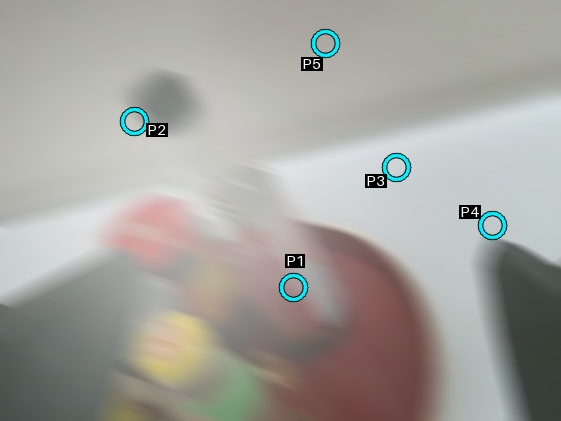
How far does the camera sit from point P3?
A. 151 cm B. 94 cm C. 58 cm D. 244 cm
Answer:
C
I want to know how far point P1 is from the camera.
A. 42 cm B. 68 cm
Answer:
A
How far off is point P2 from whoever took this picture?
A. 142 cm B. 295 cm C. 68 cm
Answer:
C
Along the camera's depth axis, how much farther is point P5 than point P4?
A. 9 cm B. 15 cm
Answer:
A
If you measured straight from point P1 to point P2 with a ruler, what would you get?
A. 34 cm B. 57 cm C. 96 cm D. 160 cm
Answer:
A
